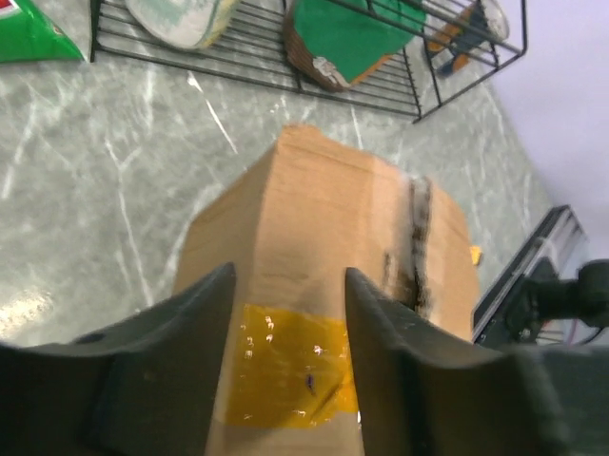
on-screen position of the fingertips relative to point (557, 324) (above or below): above
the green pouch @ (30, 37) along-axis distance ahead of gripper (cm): 19.5
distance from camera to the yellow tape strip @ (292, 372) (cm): 16.1
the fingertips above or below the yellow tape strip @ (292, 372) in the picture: above
